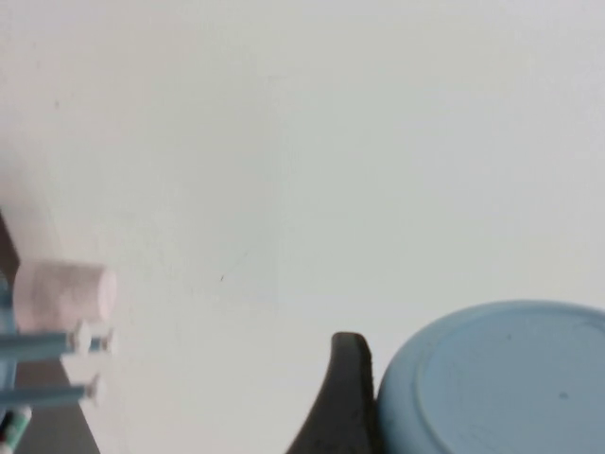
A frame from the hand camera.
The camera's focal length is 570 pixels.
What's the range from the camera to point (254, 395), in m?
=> 0.876 m
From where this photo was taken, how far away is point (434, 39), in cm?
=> 60.3 cm
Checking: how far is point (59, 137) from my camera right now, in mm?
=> 657 mm
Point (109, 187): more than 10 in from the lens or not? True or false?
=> true
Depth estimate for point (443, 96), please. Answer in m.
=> 0.638 m
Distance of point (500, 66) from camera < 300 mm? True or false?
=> false
